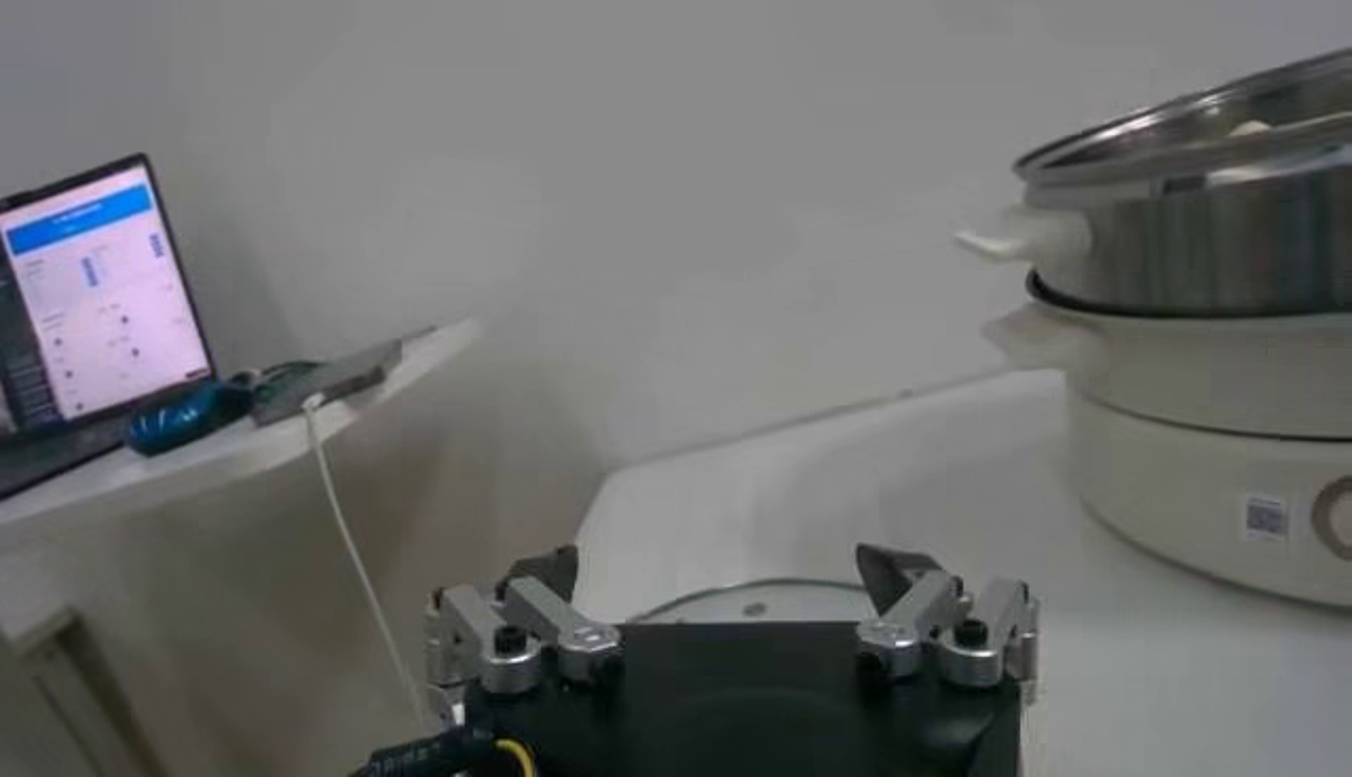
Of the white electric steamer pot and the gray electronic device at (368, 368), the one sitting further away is the gray electronic device.
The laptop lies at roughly 70.4 centimeters from the camera.
